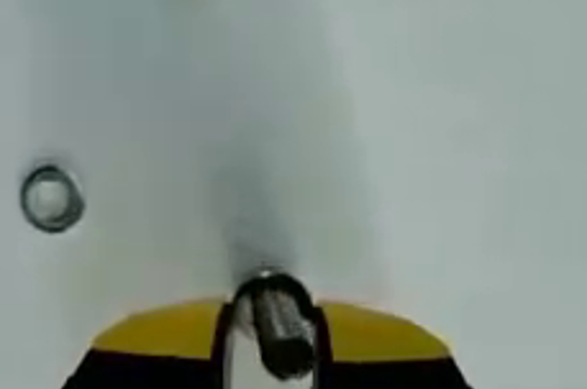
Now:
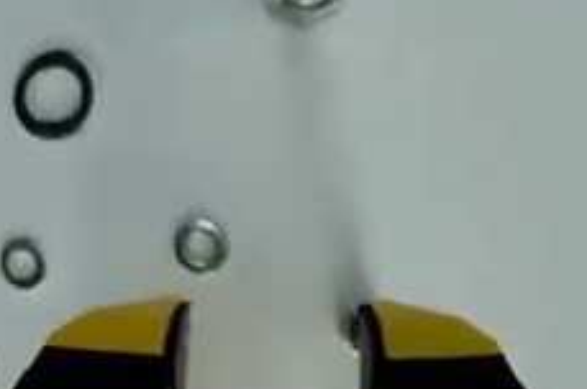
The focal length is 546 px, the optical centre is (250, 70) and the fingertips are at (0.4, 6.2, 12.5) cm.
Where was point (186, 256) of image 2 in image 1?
[34, 210]
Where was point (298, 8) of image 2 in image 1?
out of view
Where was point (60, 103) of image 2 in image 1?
out of view
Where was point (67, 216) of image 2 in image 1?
out of view
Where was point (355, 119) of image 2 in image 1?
[243, 22]
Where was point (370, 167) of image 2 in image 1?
[269, 83]
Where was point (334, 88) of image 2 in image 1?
out of view
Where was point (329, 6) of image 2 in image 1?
out of view
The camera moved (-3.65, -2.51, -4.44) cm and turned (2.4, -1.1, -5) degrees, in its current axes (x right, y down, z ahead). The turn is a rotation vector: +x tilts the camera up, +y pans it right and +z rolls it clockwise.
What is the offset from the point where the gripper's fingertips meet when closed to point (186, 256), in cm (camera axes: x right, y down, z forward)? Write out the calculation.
In image 1: (34, 210)
Lens distortion: large, but it mostly cancels out here
Corrected for the turn = (34, 210) rotated by (-2.4, 1.1, 5) degrees = (31, 214)
Disparity in x = 31 - 186 = -155 px
Pixels from centre = 31 - 250 = -219 px
Depth = (focal length * move right - pixels from centre * move ahead) / disparity = (546 * (-3.65) - (-219) * (-4.44)) / (-155) = (-1992.9 - 972.36) / (-155) = -2965.26 / (-155) = 19.1 cm
Right of the camera: about -2.3 cm
Down from the camera: about 6.8 cm
From the fingertips = (right, down, depth) - fingertips = (-2.3, 6.8, 19.1) - (0.4, 6.2, 12.5) = (-2.7, 0.6, 6.6) cm
Would closing now pinch that exact spot? no
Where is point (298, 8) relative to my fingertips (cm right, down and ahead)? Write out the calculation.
In image 1: out of view, so can't triangulate
Depth by eye: about 20.1 cm
Right of the camera = (x - centre x) * depth / focal length = (298 - 250) * 20.1 / 546 = 1.8 cm
Down from the camera = (y - centre y) * depth / focal length = (8 - 70) * 20.1 / 546 = -2.3 cm
From the fingertips = (right, down, depth) - fingertips = (1.8, -2.3, 20.1) - (0.4, 6.2, 12.5) = (1.4, -8.5, 7.6) cm
Would closing now pinch that exact spot? no
